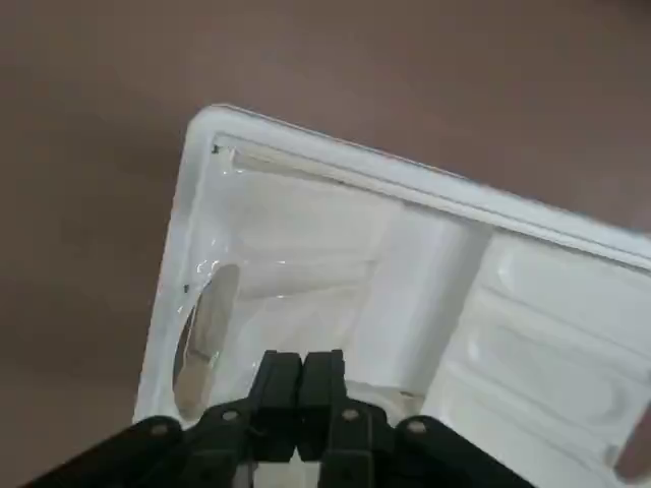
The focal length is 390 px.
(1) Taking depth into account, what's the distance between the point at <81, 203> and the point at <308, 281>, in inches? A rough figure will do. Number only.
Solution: 10
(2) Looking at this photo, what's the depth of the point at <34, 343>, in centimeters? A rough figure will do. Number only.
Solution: 43
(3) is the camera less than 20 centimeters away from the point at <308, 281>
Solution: No.
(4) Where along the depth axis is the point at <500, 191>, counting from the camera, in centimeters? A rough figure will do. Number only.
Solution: 45
